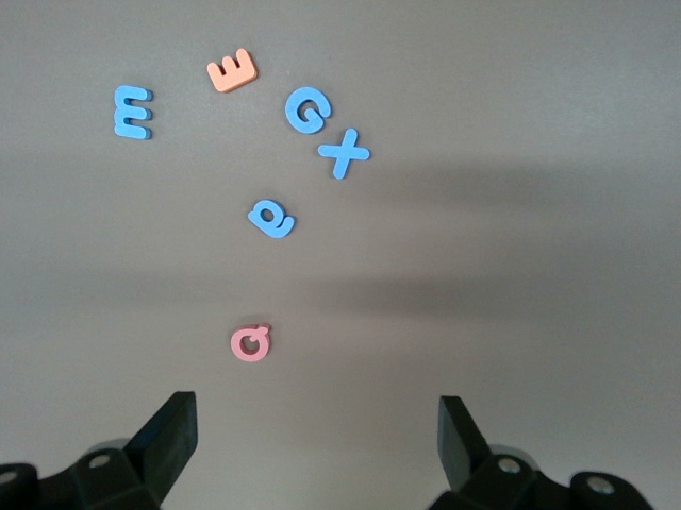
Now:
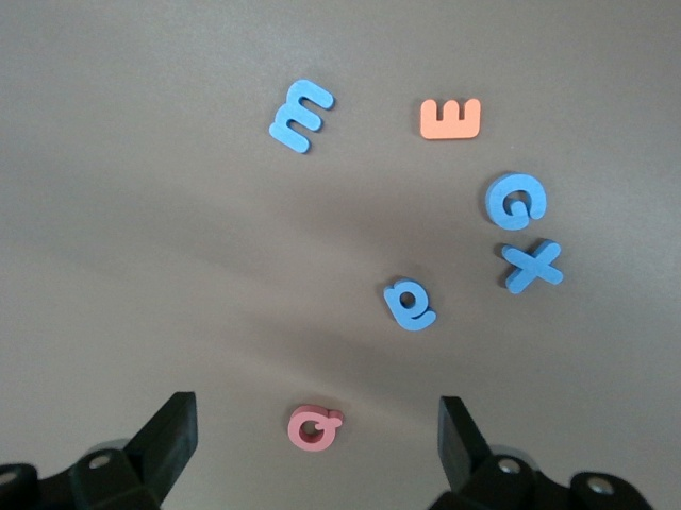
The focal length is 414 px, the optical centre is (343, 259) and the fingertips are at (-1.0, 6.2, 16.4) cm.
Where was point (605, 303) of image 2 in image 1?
[411, 160]
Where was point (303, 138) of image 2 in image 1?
[141, 128]
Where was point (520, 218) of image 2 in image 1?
[315, 120]
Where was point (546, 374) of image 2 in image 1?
[396, 233]
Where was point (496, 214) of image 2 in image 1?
[297, 124]
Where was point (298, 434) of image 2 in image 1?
[241, 350]
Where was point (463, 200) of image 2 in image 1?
[271, 124]
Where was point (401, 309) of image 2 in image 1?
[266, 224]
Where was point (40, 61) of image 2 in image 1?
out of view
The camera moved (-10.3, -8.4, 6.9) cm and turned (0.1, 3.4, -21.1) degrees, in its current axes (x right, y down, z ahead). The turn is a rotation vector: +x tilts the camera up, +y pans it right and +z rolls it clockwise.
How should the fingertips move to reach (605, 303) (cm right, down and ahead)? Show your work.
Same point in image 1: (411, 160)
Lens distortion: small
Without the rotation = (411, 160) rotated by (-0.1, -3.4, 21.1) degrees = (417, 188)
Shift in x = 417 − 605 = -188 px
Pixels from centre = 417 − 343 = 74 px
Depth = (focal length × move right − pixels from centre × move ahead) / shift = (414 × (-10.3) − 74 × 6.9) / (-188) = (-4264.2 − 510.6) / (-188) = -4774.8 / (-188) = 25.4 cm
Right of the camera ≈ 16.3 cm
Down from the camera ≈ 2.7 cm
Offset = (right, down, depth) − fingertips = (16.3, 2.7, 25.4) − (-1.0, 6.2, 16.4) = (17.3, -3.5, 9.0) cm
If I closed now, would that point be between the fingertips? no
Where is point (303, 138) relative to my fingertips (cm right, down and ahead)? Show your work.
Same point in image 1: (141, 128)
Lens distortion: small
Without the rotation = (141, 128) rotated by (-0.1, -3.4, 21.1) degrees = (173, 55)
Shift in x = 173 − 303 = -130 px
Pixels from centre = 173 − 343 = -170 px
Depth = (focal length × move right − pixels from centre × move ahead) / shift = (414 × (-10.3) − (-170) × 6.9) / (-130) = (-4264.2 − (-1173)) / (-130) = -3091.2 / (-130) = 23.8 cm
Right of the camera = (x − centre x) × depth / focal length = (303 − 343) × 23.8 / 414 = -2.3 cm
Down from the camera = (y − centre y) × depth / focal length = (138 − 259) × 23.8 / 414 = -7.0 cm
Offset = (right, down, depth) − fingertips = (-2.3, -7.0, 23.8) − (-1.0, 6.2, 16.4) = (-1.3, -13.2, 7.4) cm
If I closed now, would that point be between the fingertips? no
